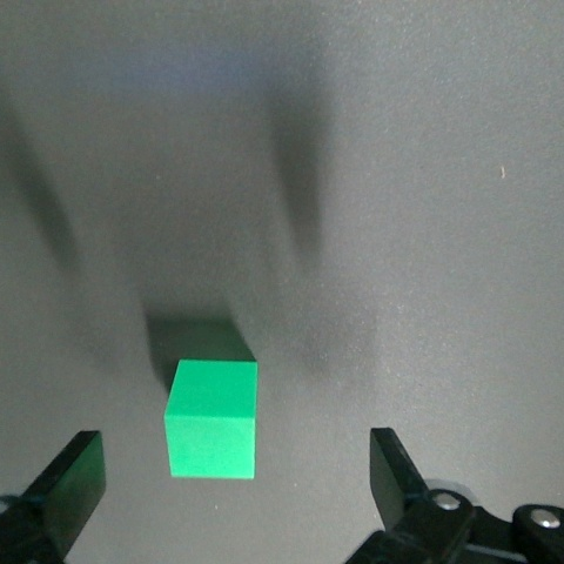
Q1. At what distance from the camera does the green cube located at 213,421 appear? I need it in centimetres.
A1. 17.2 centimetres

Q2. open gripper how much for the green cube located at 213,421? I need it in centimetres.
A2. 3.5 centimetres

